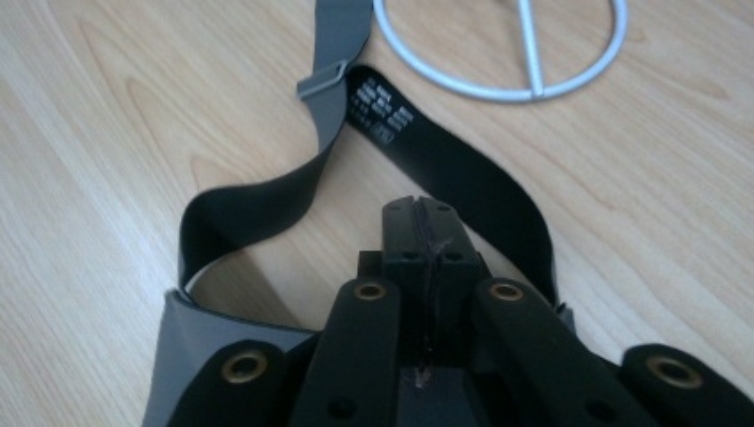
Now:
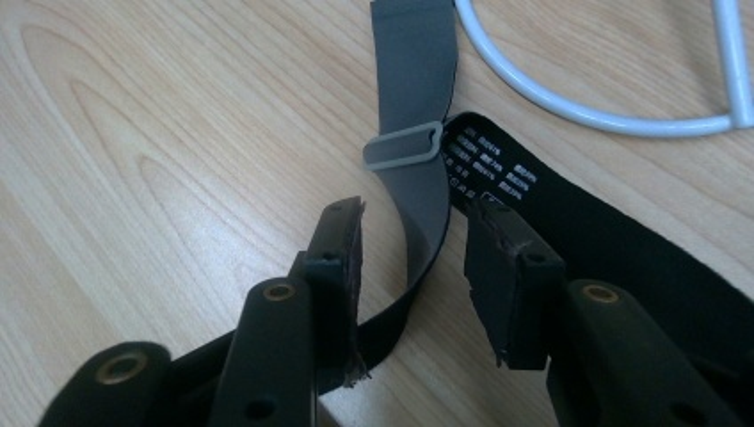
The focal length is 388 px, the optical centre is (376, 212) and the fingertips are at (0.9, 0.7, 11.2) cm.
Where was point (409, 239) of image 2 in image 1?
[320, 140]
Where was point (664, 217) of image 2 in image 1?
[492, 150]
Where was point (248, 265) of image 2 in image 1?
[202, 157]
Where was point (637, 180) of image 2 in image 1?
[478, 127]
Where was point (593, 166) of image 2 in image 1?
[451, 115]
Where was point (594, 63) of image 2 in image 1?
[460, 54]
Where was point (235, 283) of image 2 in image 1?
[190, 169]
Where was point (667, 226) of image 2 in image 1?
[495, 156]
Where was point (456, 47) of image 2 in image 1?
[370, 33]
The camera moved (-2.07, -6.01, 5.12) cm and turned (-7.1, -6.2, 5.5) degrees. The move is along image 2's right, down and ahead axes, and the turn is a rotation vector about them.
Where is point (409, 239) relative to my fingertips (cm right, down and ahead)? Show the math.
In image 1: (320, 140)
Lens distortion: small
With the camera's turn undone = (320, 140) rotated by (7.1, 6.2, -5.5) degrees = (352, 94)
Disparity in y = 94 - 239 = -145 px
Pixels from centre = 94 - 212 = -118 px
Depth = (focal length * move down - pixels from centre * move ahead) / disparity = (388 * (-6.01) - (-118) * 5.12) / (-145) = (-2331.88 - (-604.16)) / (-145) = -1727.72 / (-145) = 11.9 cm
Right of the camera = (x - centre x) * depth / focal length = (409 - 376) * 11.9 / 388 = 1.0 cm
Down from the camera = (y - centre y) * depth / focal length = (239 - 212) * 11.9 / 388 = 0.8 cm
Offset = (right, down, depth) - fingertips = (1.0, 0.8, 11.9) - (0.9, 0.7, 11.2) = (0.1, 0.1, 0.7) cm
Between the fingers? maybe
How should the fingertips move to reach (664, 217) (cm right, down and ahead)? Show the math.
In image 1: (492, 150)
Lens distortion: small
With the camera's turn undone = (492, 150) rotated by (7.1, 6.2, -5.5) degrees = (534, 82)
Disparity in y = 82 - 217 = -135 px
Pixels from centre = 82 - 212 = -130 px
Depth = (focal length * move down - pixels from centre * move ahead) / disparity = (388 * (-6.01) - (-130) * 5.12) / (-135) = (-2331.88 - (-665.6)) / (-135) = -1666.28 / (-135) = 12.3 cm
Right of the camera = (x - centre x) * depth / focal length = (664 - 376) * 12.3 / 388 = 9.1 cm
Down from the camera = (y - centre y) * depth / focal length = (217 - 212) * 12.3 / 388 = 0.2 cm
Offset = (right, down, depth) - fingertips = (9.1, 0.2, 12.3) - (0.9, 0.7, 11.2) = (8.2, -0.5, 1.1) cm
Between the fingers? no
